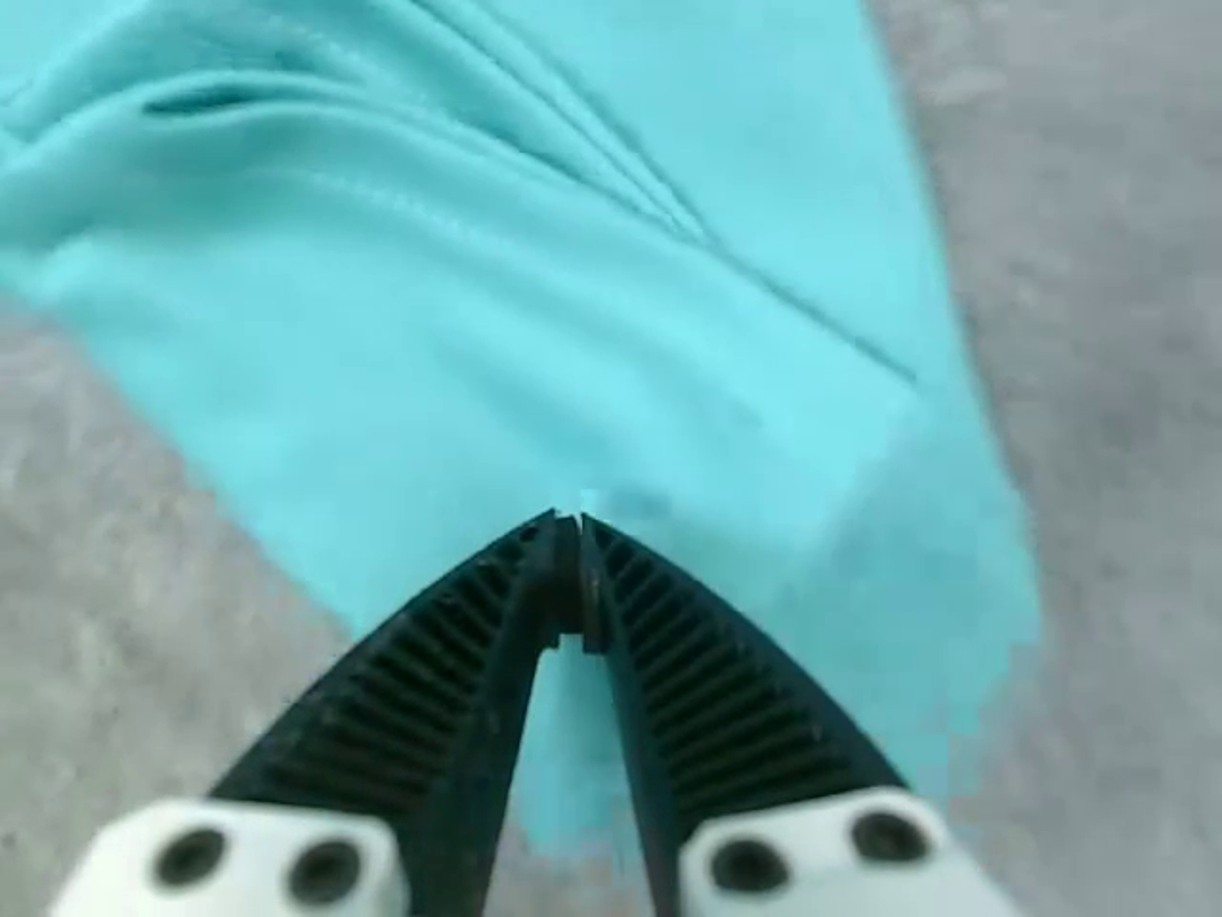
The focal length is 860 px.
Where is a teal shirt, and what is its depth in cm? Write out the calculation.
Position in the image: (478, 289)
Endpoints: (134, 401), (980, 401)
Size in the image = 980 − 134 = 846 px
Physical size ≈ 14.5 cm
Depth = focal length × physical size / size in the image = 860 × 14.5 / 846 = 14.7 cm
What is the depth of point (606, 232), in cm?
13.8
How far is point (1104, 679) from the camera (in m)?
0.185
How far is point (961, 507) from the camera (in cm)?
16.3
